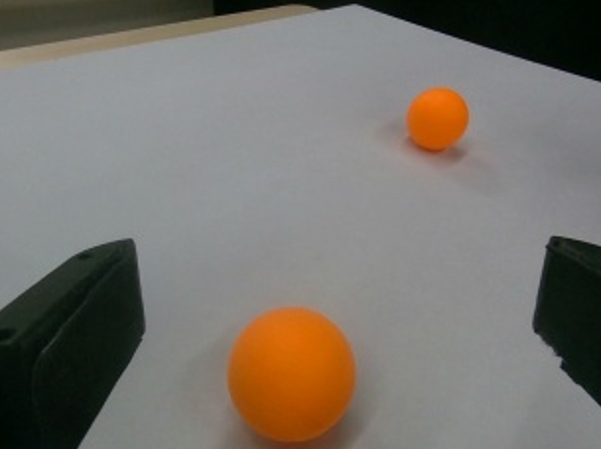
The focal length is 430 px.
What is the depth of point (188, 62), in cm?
37.4
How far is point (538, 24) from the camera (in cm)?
70.2
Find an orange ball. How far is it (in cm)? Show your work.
Position in the image: (290, 361)
Edges: (291, 308), (291, 440)
Size in pixels = 440 - 308 = 132 px
True size ~ 3.8 cm
Distance from the camera = focal length * true size / size in pixels = 430 * 3.8 / 132 = 12.4 cm
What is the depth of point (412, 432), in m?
0.146
